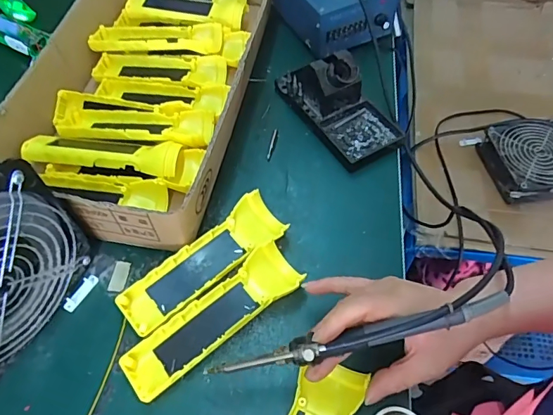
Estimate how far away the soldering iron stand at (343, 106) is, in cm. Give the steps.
Opposite edges: (307, 64), (371, 162)
True size ≈ 12.9 cm
Size in pixels = √((371 - 307)² + (162 - 64)²) = 117 px
Focal length ≈ 440 px
Distance = focal length × true size / size in pixels = 440 × 12.9 / 117 = 48.5 cm
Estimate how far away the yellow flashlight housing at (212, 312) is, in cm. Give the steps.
Opposite edges: (129, 382), (287, 260)
True size ≈ 17.0 cm
Size in pixels = √((287 - 129)² + (382 - 260)²) = 200 px
Distance = focal length × true size / size in pixels = 440 × 17.0 / 200 = 37.4 cm
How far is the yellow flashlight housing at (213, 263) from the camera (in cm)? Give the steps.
Opposite edges: (128, 322), (269, 210)
True size ≈ 16.3 cm
Size in pixels = √((269 - 128)² + (322 - 210)²) = 180 px
Distance = focal length × true size / size in pixels = 440 × 16.3 / 180 = 39.8 cm
